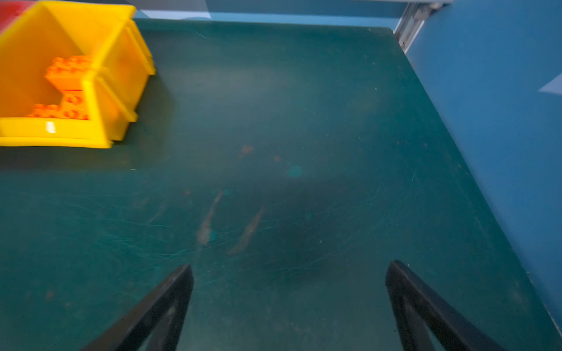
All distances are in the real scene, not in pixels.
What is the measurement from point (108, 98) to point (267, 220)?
0.689 ft

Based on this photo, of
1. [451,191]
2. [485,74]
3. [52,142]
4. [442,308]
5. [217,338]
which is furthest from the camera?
[485,74]

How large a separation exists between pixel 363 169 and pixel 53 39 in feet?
1.421

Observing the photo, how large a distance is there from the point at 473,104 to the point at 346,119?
0.190m

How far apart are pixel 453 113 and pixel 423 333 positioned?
1.141 ft

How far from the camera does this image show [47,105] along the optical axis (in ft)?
0.780

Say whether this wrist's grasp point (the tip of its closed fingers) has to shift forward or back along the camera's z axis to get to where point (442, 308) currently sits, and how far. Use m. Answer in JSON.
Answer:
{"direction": "back", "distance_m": 0.028}

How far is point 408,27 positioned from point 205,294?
53.5cm

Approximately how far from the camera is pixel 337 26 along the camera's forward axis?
415mm

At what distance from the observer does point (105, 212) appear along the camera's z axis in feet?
0.686

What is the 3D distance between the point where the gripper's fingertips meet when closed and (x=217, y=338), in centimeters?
12.8

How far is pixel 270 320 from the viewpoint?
0.578ft

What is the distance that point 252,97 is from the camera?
30.1cm

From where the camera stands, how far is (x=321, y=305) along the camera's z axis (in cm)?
18.4

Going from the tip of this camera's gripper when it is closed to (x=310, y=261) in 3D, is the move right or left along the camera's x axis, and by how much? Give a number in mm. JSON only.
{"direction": "right", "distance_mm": 30}

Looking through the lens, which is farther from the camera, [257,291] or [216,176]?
[216,176]

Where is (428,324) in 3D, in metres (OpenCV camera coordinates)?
(0.052, 0.054, 0.070)

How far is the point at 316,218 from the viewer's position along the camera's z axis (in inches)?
8.73

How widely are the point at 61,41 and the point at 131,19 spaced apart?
110 millimetres

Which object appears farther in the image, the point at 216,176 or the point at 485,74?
the point at 485,74

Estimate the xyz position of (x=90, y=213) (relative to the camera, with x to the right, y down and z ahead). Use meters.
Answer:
(-0.201, 0.051, 0.208)

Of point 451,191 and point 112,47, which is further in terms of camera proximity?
point 451,191

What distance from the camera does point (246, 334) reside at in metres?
0.170

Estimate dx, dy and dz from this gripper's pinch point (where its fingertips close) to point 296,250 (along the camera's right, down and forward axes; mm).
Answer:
(16, 35, 111)

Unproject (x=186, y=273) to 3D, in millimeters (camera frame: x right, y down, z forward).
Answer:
(-45, 48, 92)

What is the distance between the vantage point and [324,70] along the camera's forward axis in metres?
0.343

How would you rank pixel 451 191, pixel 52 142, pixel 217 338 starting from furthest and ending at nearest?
1. pixel 451 191
2. pixel 52 142
3. pixel 217 338
